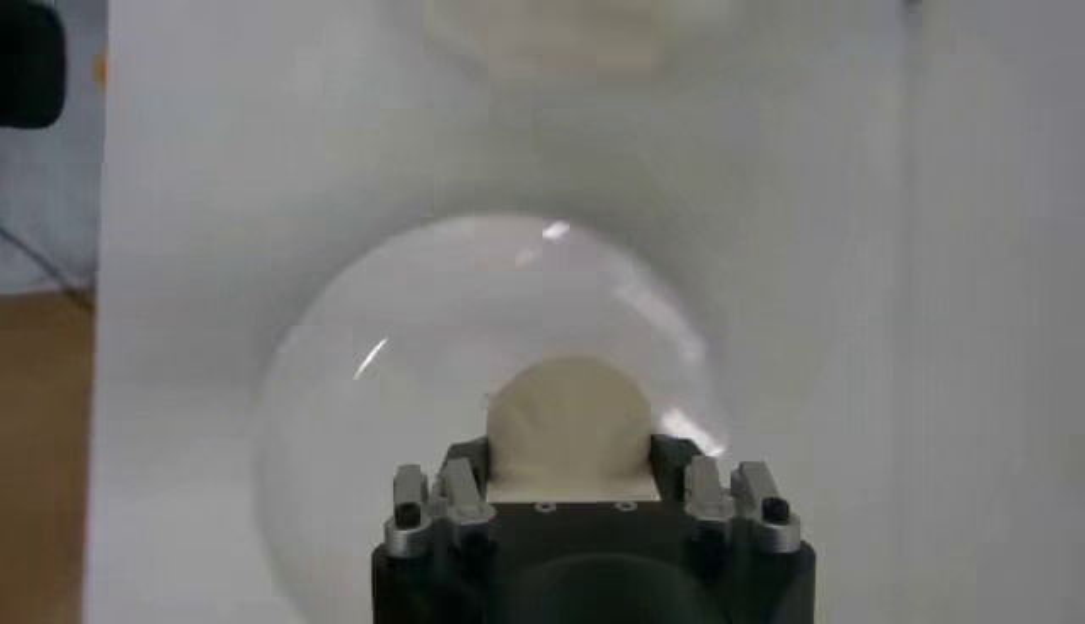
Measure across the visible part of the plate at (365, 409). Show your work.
True span ≈ 29.3 cm
Edges: (258, 488), (670, 292)
Span in pixels = √((670 − 258)² + (488 − 292)²) = 456 px
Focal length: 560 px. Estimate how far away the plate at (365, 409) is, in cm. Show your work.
Distance from the camera = focal length × true span / span in pixels = 560 × 29.3 / 456 = 36.0 cm
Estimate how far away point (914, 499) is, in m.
0.476
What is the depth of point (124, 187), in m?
0.330
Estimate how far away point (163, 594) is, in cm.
33.5
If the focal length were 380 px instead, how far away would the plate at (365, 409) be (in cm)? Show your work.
Distance from the camera = focal length × true span / span in pixels = 380 × 29.3 / 456 = 24.4 cm
